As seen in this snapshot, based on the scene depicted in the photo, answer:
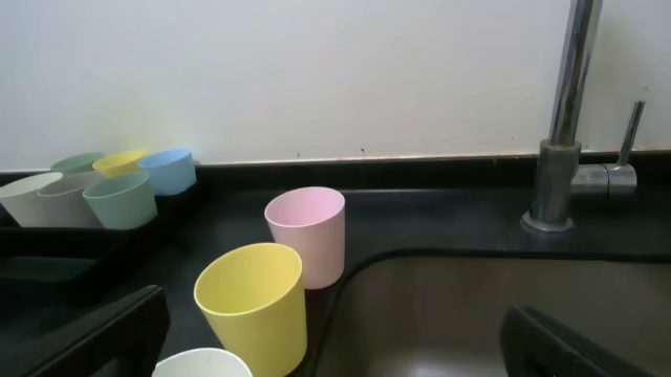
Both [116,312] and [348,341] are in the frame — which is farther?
[348,341]

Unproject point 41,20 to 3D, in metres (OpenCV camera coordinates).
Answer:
(-0.443, -0.260, 0.517)

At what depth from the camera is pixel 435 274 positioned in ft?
1.121

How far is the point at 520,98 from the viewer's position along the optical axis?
0.443 m

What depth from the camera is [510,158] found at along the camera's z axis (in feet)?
1.501

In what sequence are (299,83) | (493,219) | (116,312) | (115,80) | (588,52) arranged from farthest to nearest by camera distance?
(115,80) > (299,83) > (493,219) > (588,52) > (116,312)

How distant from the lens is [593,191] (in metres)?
0.353

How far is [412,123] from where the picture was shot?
48.2 cm

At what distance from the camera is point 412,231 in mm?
399

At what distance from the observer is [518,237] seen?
14.50 inches

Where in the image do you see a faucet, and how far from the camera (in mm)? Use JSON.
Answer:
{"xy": [561, 116], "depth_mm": 337}

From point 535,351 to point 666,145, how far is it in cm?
52.3

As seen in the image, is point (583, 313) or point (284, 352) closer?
point (284, 352)

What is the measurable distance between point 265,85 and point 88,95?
0.312 m

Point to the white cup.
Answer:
[204, 366]

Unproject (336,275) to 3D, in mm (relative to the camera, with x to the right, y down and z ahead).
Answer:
(2, 83, 338)

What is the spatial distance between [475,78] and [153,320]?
45.8 cm

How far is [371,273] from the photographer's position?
0.353 metres

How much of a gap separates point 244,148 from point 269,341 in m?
0.375
